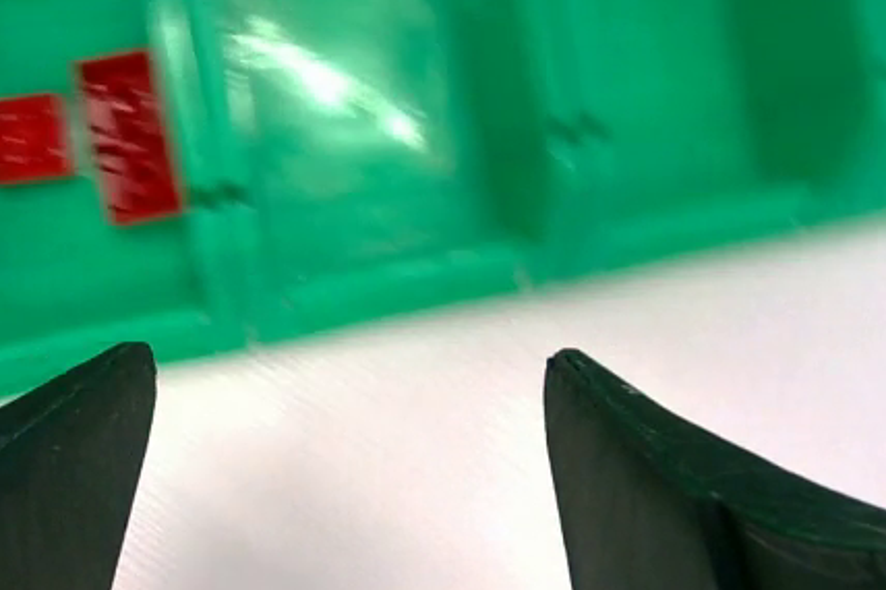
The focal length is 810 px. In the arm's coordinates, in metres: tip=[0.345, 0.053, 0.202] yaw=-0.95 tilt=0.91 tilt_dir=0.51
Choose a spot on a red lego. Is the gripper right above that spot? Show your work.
Red lego: at (23, 129)
Where the gripper would land: (299, 325)
Error right in the image ≈ -0.104 m
Error up in the image ≈ 0.073 m
Image right, in the arm's axes = (cos(yaw), sin(yaw)) = (cos(-0.95), sin(-0.95)) = (0.582, -0.813)
Image up, in the arm's axes = (-sin(yaw), cos(yaw)) = (0.813, 0.582)
Move = error right * image right + error up * image up = -0.104 * (0.582, -0.813) + 0.073 * (0.813, 0.582) = (-0.001, 0.127) m
New position = tip + move = (0.345, 0.053) + (-0.001, 0.127) = (0.344, 0.180) m
Length of the move = sqrt((-0.001)^2 + 0.127^2) = 0.127 m
Lined up (within 0.02 m)? 0.127 >= 0.02, so no
